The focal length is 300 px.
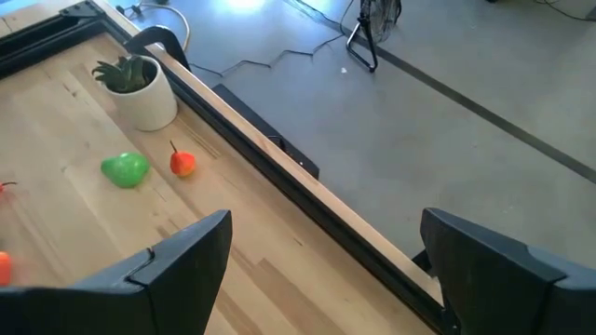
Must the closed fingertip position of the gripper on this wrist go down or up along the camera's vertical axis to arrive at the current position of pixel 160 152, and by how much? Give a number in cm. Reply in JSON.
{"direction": "up", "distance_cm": 4.0}

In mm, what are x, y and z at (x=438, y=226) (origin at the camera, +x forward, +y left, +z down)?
(95, -43, 19)

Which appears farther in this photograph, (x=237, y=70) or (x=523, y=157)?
(x=237, y=70)

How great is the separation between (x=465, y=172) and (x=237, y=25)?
1627 millimetres

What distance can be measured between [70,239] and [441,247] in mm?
412

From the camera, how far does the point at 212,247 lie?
0.09 metres

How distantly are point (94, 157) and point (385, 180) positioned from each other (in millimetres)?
1179

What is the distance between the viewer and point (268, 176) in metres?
0.39

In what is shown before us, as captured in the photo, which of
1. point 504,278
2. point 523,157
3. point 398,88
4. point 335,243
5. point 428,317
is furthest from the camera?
point 398,88

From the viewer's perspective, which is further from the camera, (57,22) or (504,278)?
(57,22)

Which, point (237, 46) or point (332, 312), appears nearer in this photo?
point (332, 312)

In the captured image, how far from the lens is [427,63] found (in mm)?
1801

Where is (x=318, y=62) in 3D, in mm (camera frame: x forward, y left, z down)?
(1791, -90, -622)

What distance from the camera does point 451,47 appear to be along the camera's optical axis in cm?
188.2

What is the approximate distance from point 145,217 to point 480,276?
1.232 feet

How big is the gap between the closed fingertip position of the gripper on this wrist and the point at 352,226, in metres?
0.24

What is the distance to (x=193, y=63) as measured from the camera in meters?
1.78

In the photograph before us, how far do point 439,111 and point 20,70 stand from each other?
163.3cm

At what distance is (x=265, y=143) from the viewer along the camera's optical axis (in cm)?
42.1

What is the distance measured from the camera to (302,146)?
1.48 meters

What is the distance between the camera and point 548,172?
1412 mm

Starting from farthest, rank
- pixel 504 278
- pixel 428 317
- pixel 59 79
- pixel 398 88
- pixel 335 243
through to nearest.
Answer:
pixel 398 88 → pixel 59 79 → pixel 335 243 → pixel 428 317 → pixel 504 278

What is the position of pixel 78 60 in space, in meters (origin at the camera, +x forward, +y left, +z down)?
(0.510, 0.385, -0.182)

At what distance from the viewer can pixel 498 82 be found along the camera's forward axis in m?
1.73

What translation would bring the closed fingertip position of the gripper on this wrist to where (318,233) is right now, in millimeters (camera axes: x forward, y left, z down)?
(246, -6, 59)

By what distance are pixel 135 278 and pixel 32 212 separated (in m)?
0.43

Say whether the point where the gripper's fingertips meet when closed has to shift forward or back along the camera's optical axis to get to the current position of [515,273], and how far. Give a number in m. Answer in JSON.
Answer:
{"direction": "back", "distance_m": 0.043}
